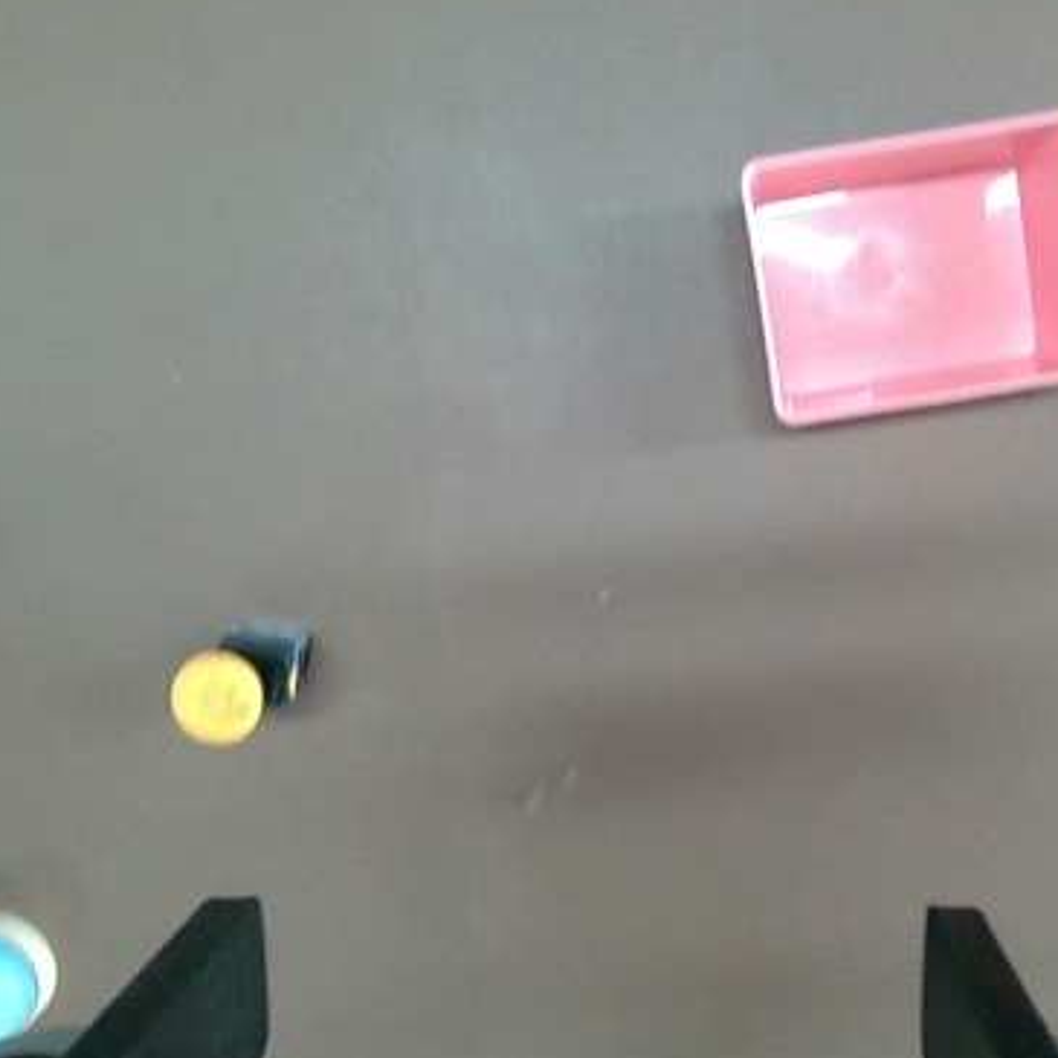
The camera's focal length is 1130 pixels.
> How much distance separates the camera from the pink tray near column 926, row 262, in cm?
Around 53.2cm
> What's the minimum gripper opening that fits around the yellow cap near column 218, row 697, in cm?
Around 4.0cm
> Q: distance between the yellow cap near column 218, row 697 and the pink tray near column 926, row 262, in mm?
Around 380mm
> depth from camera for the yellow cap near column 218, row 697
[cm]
Around 49.2cm
